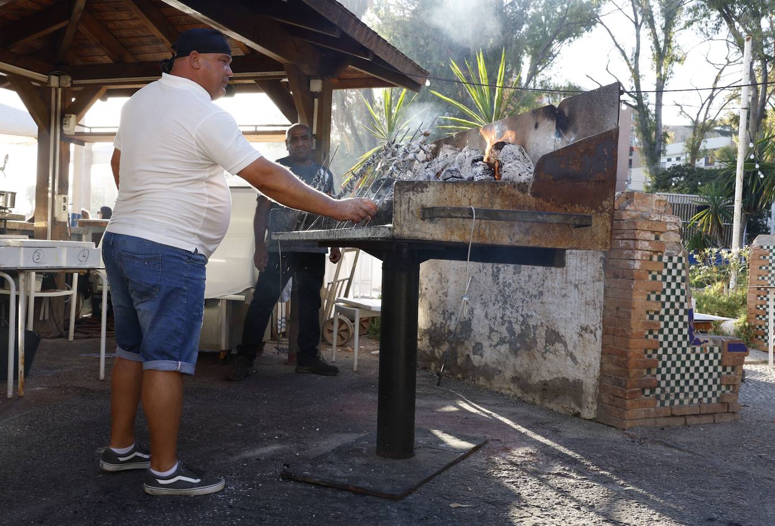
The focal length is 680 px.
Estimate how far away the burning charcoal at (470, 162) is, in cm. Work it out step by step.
Opposite edges: (467, 147), (467, 180)
Actual size ~ 19.0 cm
Size in the image = 180 - 147 = 33 px
Depth = focal length * actual size / size in the image = 680 * 19.0 / 33 = 391.5 cm
